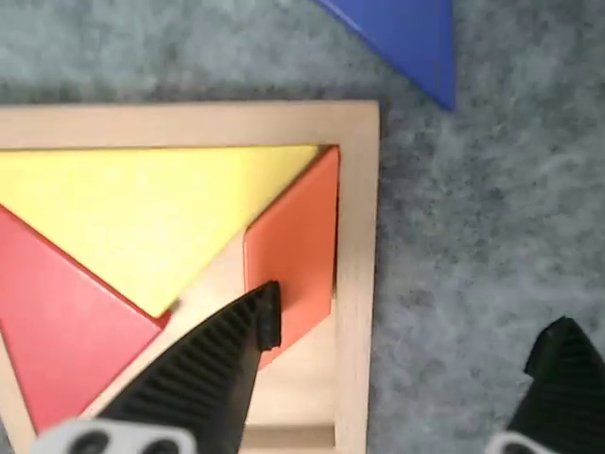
**Question:** Estimate how far from the lens the point at 198,276 is. Measure in inches.
**Answer:** 5.1

**Question:** Which one is more distant from the lens: the point at 294,114 or the point at 16,312?
**Answer:** point at 16,312

**Question:** distance from camera to the point at 424,183 (inches)?
**Answer:** 4.7

**Question:** How far is the point at 150,328 from me, looking through this camera (inches)?
**Answer:** 5.2

**Question:** Say how far the point at 294,114 is from the point at 198,276. Measure in inches.
**Answer:** 2.2

**Question:** Estimate, in the real 3D scene, the distance from the point at 150,328 to the point at 563,62. Measure in inches.
**Answer:** 5.3

